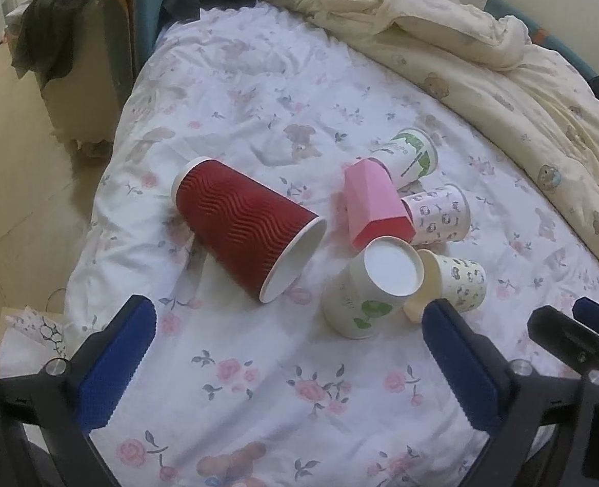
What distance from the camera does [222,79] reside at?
17.83 inches

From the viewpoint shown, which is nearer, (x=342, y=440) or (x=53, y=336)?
(x=342, y=440)

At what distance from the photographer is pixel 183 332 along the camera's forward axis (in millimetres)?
239

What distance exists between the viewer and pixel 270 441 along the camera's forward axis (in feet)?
0.676

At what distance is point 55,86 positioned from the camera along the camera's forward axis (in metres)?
0.589

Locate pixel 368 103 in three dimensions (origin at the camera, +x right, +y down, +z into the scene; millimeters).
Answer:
(121, -238, 498)

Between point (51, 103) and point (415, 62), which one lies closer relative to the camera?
point (415, 62)

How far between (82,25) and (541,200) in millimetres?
1031

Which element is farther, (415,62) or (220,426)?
(415,62)

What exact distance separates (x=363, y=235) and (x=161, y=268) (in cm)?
18.6

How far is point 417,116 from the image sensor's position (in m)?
0.505

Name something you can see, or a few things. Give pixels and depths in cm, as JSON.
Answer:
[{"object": "bed", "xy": [265, 392], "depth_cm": 22.8}, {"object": "red cup", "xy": [245, 223], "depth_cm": 23.5}]

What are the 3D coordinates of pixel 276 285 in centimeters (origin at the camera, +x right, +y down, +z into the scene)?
(-2.0, 3.8, 28.2)

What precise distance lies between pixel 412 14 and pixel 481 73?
7.66 inches

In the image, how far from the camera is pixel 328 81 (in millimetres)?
501

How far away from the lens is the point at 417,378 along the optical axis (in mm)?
262

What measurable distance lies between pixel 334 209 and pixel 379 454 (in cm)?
25.5

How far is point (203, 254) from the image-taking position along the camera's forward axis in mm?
285
